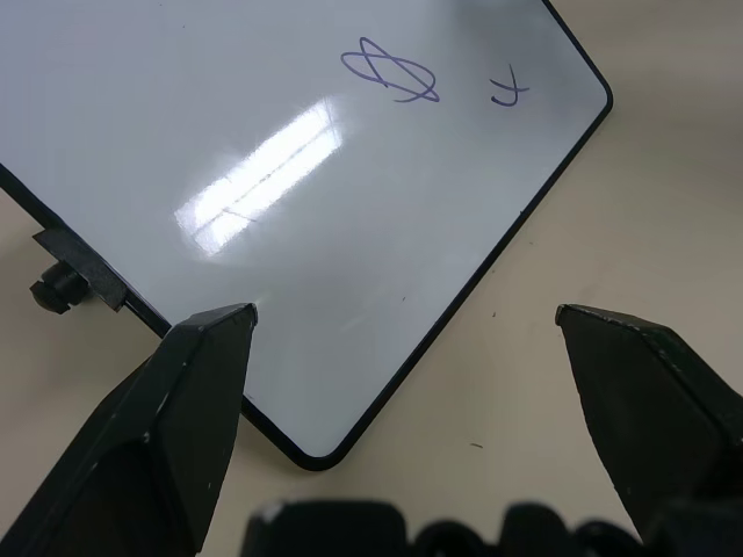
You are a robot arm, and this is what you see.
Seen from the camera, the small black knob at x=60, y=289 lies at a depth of 14 cm.
